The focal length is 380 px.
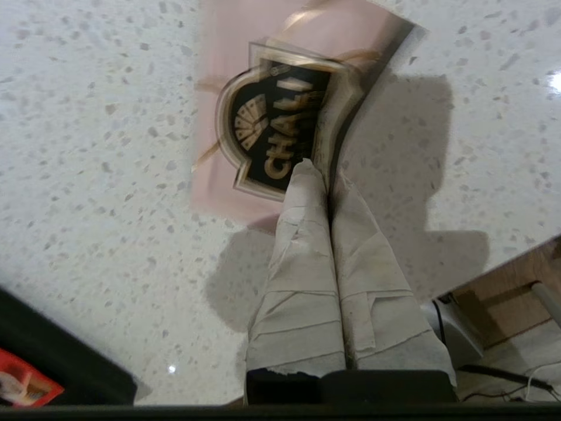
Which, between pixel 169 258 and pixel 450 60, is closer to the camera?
pixel 450 60

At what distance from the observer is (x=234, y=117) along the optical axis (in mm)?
135

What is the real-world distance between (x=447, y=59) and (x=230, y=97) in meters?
0.072

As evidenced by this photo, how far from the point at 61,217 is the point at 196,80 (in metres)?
0.084

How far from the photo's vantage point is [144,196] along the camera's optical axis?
15.1 cm

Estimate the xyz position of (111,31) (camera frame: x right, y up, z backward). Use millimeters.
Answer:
(-54, 57, -122)

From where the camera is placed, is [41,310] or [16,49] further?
[41,310]

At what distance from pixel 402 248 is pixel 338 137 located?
0.193 feet

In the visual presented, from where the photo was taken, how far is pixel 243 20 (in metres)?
0.119

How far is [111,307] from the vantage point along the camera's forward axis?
0.183m

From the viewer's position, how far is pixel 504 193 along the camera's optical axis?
0.462 ft

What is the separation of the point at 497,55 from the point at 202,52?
95 millimetres

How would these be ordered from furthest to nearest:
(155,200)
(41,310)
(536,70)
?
1. (41,310)
2. (155,200)
3. (536,70)

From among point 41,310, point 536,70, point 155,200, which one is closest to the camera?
point 536,70

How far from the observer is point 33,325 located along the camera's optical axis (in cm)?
18.7

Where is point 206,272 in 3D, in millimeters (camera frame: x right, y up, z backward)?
(-33, -27, -169)

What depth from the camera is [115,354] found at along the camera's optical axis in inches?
7.85

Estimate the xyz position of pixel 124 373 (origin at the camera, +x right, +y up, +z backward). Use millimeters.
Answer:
(-84, -88, -205)

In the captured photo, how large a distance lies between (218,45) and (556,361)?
2025 mm

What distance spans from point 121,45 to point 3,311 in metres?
0.142

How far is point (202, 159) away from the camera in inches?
5.61

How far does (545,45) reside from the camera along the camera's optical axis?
0.375 ft
